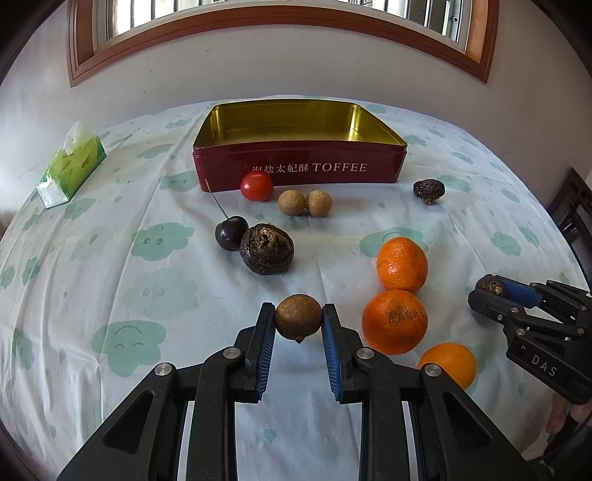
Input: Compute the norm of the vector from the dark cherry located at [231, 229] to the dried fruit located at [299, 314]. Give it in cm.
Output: 8.8 centimeters
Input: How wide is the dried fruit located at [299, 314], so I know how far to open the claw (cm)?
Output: 2.5 centimeters
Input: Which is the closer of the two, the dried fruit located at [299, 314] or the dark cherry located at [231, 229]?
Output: the dried fruit
